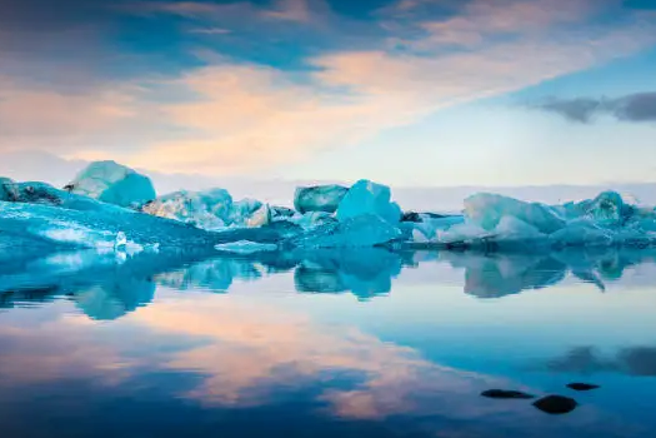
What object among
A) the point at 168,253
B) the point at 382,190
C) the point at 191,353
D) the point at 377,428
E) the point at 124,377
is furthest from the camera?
the point at 382,190

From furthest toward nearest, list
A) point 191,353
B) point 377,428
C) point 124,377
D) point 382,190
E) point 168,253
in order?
point 382,190, point 168,253, point 191,353, point 124,377, point 377,428

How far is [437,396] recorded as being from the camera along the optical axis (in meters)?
3.82

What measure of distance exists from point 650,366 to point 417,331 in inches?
82.9

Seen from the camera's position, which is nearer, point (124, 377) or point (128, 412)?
point (128, 412)

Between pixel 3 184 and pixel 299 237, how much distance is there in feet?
40.8

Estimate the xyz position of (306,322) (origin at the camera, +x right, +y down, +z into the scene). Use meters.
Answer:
(-0.22, 1.08, 6.63)

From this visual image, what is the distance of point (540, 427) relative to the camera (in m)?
3.22

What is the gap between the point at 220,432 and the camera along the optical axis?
3.17 m

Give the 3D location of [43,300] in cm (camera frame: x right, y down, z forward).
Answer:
(-370, 106, 822)

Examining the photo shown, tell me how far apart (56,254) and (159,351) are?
17.6 m

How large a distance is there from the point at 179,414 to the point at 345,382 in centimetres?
116

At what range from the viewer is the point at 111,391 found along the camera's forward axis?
155 inches

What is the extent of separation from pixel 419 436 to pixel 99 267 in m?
12.7

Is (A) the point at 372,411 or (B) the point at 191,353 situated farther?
(B) the point at 191,353

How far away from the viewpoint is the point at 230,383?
4124 mm

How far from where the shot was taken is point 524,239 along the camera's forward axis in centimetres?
2221

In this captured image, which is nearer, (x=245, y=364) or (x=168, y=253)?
(x=245, y=364)

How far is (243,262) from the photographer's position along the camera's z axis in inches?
676

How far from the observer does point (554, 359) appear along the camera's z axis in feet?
15.8

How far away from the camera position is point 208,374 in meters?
4.35

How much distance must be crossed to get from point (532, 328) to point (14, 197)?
80.8 ft

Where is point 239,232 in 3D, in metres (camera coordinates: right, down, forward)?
(-4.04, 0.60, 28.87)
